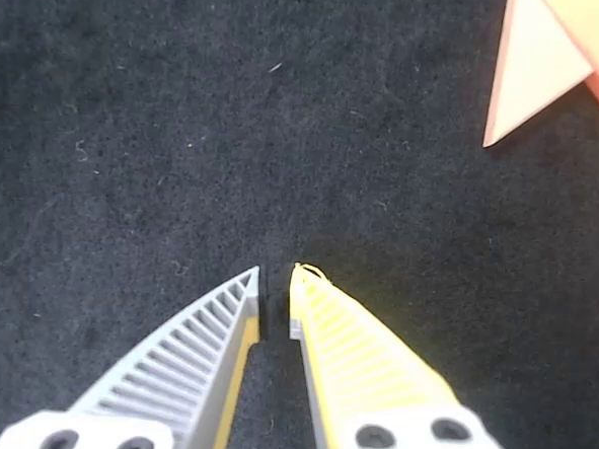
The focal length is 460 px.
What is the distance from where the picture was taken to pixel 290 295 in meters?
0.124

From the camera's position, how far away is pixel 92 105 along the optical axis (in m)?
0.136

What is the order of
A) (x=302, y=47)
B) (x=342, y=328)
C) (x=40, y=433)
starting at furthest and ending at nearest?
1. (x=302, y=47)
2. (x=342, y=328)
3. (x=40, y=433)

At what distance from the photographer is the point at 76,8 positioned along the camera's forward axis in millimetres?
135

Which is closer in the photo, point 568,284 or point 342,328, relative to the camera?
point 342,328

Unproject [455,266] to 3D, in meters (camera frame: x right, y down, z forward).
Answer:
(0.045, 0.012, 0.136)

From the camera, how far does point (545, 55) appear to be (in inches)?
5.03

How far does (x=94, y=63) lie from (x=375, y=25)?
0.276ft

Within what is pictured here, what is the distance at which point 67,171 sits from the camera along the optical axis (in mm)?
136

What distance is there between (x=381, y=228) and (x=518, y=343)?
5.1 cm

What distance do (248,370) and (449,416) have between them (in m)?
0.073

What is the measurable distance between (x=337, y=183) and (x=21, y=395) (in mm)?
113

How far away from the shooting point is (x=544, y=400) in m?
0.136

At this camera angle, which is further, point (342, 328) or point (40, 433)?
point (342, 328)

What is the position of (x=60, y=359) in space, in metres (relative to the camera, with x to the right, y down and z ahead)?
(-0.071, 0.040, 0.136)

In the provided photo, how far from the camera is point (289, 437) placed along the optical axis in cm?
13.6

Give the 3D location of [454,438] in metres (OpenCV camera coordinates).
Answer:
(0.024, 0.033, 0.074)

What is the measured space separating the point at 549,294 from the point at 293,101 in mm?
93

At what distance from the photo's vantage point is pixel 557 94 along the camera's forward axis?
5.06 inches

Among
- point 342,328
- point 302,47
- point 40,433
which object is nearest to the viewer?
point 40,433

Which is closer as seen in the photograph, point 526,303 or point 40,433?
point 40,433

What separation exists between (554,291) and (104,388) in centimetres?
12.1

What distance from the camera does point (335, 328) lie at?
0.105m
